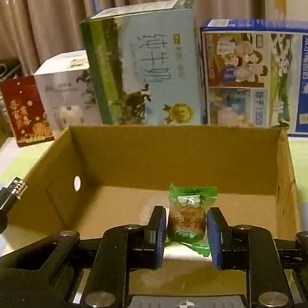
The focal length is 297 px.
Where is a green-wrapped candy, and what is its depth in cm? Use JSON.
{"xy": [188, 216], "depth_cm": 13.2}
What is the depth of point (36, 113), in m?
0.602
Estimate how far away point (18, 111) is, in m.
0.592
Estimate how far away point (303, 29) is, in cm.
46.3
